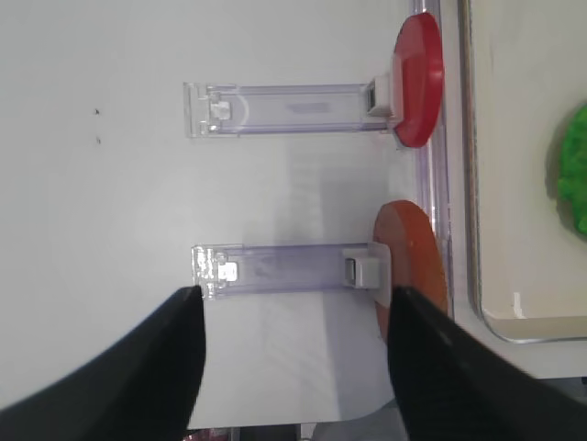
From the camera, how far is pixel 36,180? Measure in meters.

The depth is 0.314 meters.

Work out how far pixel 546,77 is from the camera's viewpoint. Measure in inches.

About 13.3 inches.

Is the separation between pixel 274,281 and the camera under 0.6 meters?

Yes

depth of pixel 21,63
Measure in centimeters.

It's roughly 31.4 centimeters from the lens.

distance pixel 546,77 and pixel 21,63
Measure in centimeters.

Close to 37.8 centimeters.

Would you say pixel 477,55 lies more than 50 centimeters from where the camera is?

No

